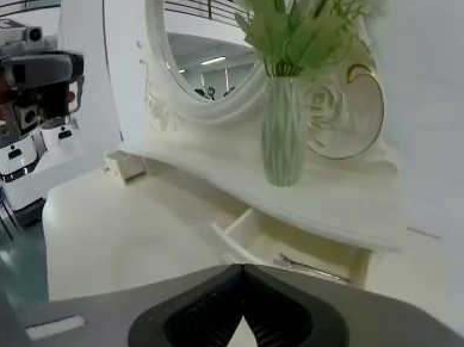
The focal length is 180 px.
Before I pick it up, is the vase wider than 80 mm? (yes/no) No
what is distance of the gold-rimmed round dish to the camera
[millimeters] ~212 mm
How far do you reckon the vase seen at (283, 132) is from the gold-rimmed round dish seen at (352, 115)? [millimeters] ~107 mm
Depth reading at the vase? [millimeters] ~191 mm
